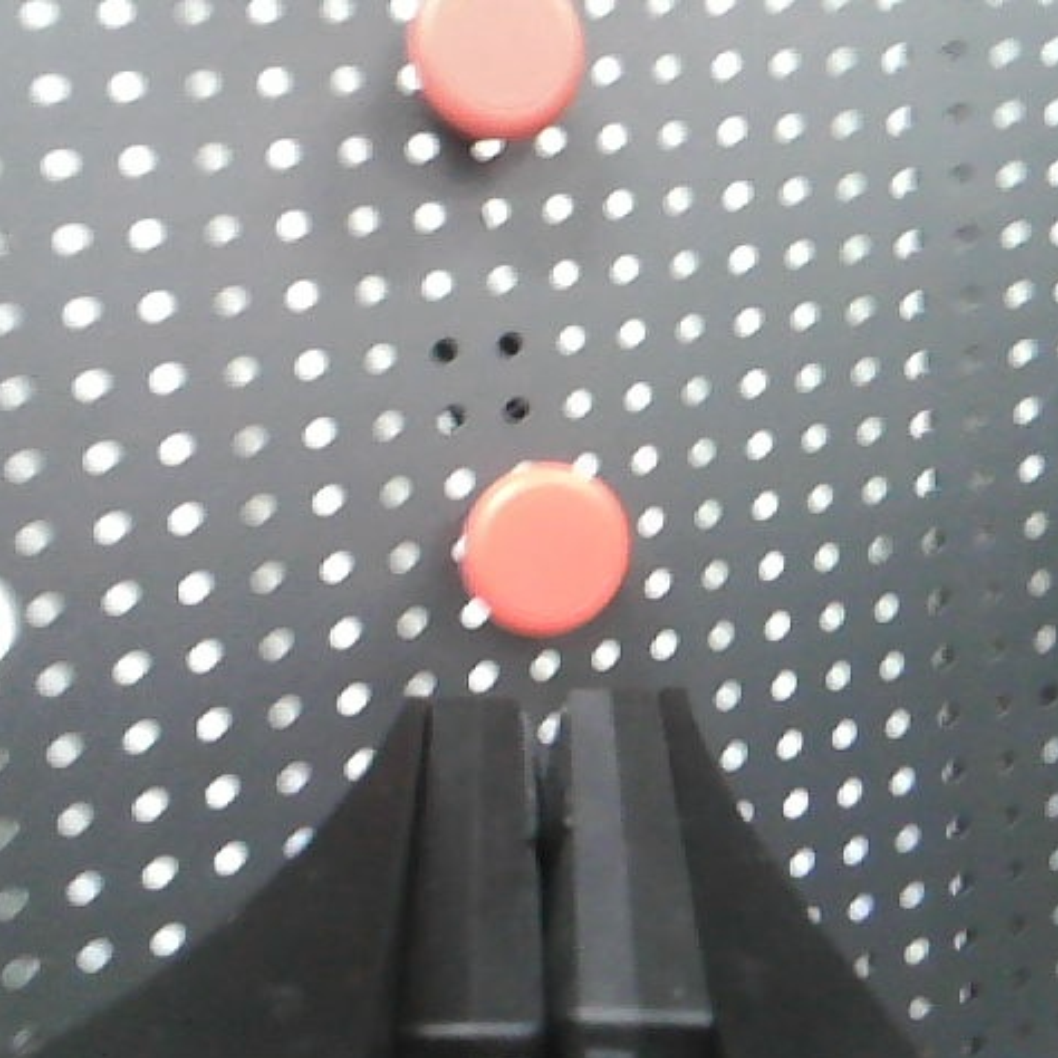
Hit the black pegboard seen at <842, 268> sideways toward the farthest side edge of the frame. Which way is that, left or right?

left

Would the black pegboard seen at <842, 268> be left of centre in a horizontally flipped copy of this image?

yes

